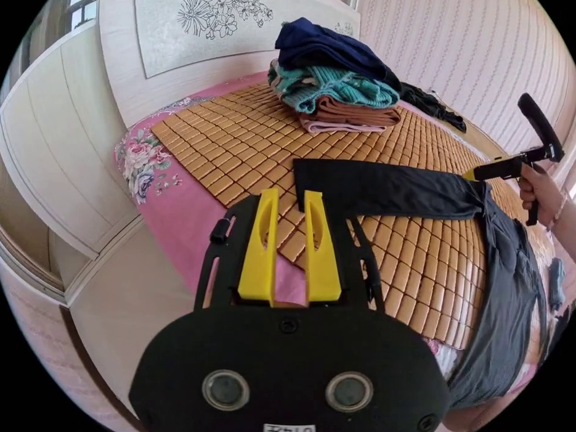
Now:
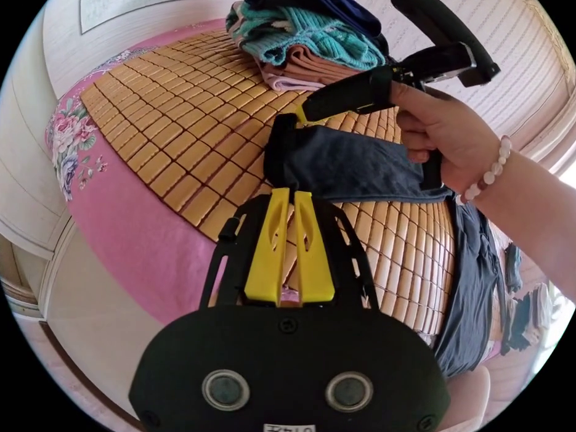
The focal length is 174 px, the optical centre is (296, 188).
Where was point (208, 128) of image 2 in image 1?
[260, 161]
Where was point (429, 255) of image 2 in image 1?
[454, 267]
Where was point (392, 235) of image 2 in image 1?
[412, 246]
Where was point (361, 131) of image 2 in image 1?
[385, 161]
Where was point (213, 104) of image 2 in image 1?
[263, 144]
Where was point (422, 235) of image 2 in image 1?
[446, 248]
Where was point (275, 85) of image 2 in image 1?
[310, 129]
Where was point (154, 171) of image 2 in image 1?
[220, 187]
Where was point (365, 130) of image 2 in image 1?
[388, 160]
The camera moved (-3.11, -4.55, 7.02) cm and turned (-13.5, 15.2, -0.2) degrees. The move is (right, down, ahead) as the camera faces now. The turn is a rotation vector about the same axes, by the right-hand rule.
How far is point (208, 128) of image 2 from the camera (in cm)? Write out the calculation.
Same point in image 1: (260, 161)
Lens distortion: too large to triangulate
Estimated depth: about 24.1 cm
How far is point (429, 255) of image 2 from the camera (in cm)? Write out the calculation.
Same point in image 1: (454, 267)
Lens distortion: too large to triangulate
Estimated depth: about 28.2 cm
